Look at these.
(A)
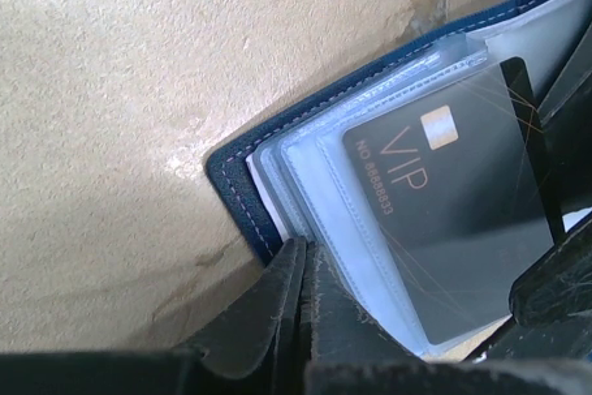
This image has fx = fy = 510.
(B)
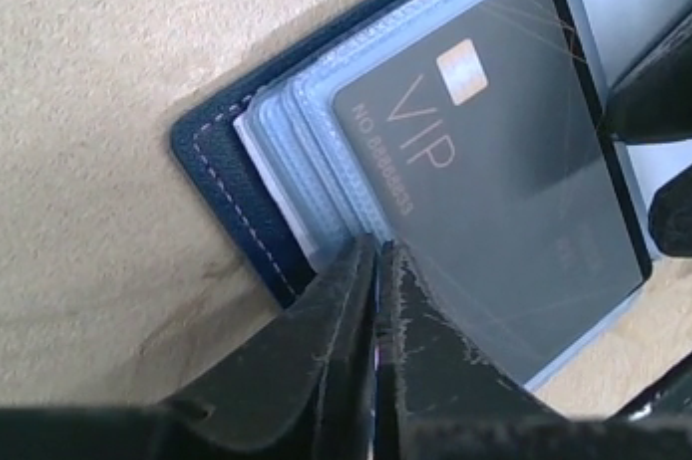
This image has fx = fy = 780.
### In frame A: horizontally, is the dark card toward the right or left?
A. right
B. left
A

